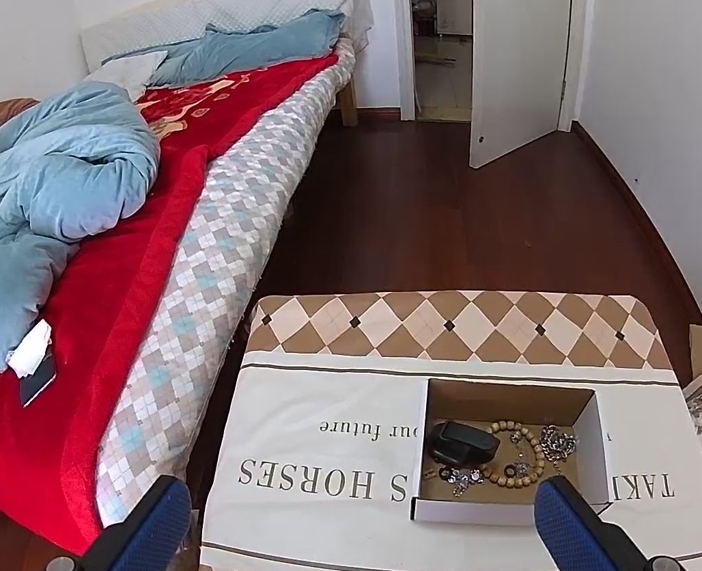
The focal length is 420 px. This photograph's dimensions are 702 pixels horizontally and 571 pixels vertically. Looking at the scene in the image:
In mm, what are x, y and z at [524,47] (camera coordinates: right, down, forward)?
(721, -1062, 1497)

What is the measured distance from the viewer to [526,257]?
128.9 centimetres

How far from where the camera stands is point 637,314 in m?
0.51

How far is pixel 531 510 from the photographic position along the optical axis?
0.960 ft

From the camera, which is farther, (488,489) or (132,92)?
(132,92)

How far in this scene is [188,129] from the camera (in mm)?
1114

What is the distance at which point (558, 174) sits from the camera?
1.69 m

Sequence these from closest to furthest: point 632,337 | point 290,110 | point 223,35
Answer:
point 632,337 → point 290,110 → point 223,35

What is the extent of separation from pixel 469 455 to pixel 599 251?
4.049ft

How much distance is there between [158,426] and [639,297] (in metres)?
1.35

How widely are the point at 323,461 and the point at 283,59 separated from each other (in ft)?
5.24

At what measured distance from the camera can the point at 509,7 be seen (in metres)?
1.31

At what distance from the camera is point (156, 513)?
0.08m

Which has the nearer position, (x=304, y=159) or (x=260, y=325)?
(x=260, y=325)

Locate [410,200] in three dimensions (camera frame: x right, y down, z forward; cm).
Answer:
(22.2, -32.7, 157.5)

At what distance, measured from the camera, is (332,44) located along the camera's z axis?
5.155 feet

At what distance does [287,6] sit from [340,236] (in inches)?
48.61

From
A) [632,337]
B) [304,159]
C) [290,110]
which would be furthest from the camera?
[290,110]

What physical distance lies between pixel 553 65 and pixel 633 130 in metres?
0.59

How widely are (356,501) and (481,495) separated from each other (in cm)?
12.6

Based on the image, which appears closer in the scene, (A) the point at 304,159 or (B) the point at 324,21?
(A) the point at 304,159

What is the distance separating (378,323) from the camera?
1.769 ft

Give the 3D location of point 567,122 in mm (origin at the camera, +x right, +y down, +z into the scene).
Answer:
(1177, -952, 1993)
